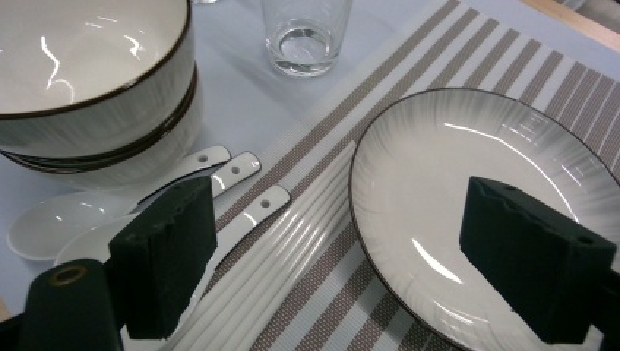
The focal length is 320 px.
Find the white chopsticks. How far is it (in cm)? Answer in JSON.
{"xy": [280, 249], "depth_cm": 20.3}
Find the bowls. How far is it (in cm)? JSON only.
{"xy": [89, 88], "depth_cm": 18.4}
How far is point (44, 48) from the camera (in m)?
0.175
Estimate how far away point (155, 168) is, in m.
0.186
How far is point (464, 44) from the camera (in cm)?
30.5
